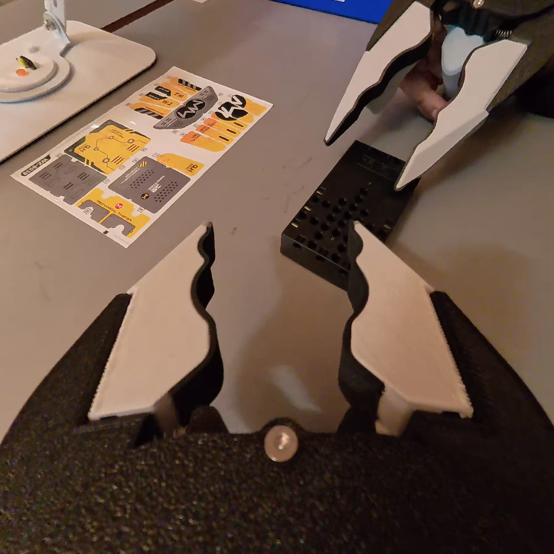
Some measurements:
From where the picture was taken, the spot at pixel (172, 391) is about 6.7 centimeters away.
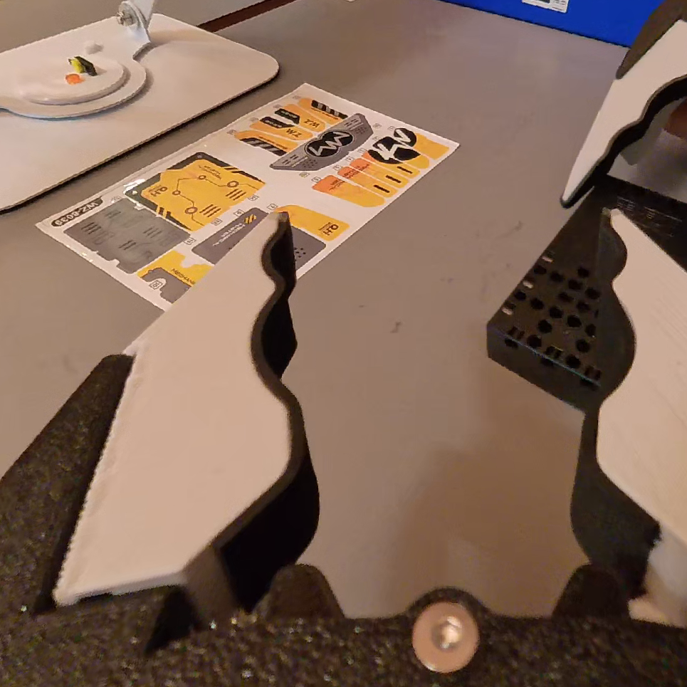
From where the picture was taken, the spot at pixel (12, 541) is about 7.5 centimeters away.
